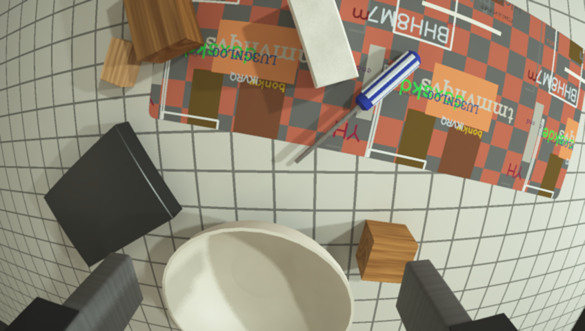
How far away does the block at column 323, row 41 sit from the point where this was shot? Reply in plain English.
Somewhere near 20.2 centimetres.
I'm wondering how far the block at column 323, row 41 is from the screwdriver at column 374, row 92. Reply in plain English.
~6.7 centimetres
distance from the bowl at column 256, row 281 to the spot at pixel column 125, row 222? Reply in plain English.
16.1 centimetres
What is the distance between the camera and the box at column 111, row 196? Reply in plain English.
It's roughly 27.3 centimetres from the lens.
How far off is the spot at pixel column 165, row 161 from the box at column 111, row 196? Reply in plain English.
It's about 7.5 centimetres.
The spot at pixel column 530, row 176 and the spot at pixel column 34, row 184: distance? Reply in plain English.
They're about 65.9 centimetres apart.
